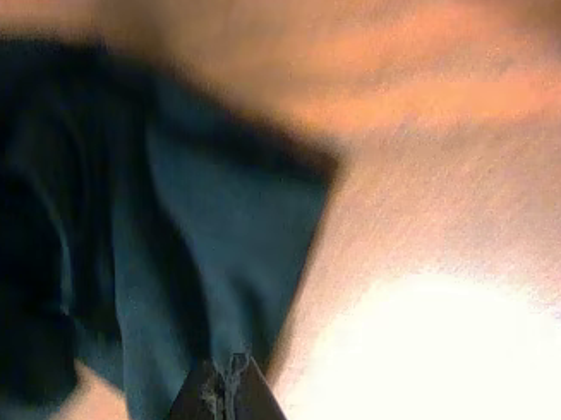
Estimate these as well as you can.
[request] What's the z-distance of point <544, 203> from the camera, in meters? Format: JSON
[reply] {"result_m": 0.190}
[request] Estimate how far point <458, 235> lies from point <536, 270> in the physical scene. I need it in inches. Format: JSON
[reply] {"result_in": 1.0}
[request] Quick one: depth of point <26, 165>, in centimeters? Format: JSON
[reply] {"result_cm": 26.1}
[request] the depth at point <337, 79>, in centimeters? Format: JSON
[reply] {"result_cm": 22.4}
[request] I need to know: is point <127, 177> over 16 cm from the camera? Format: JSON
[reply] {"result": true}
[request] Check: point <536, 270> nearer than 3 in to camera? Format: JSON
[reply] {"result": false}
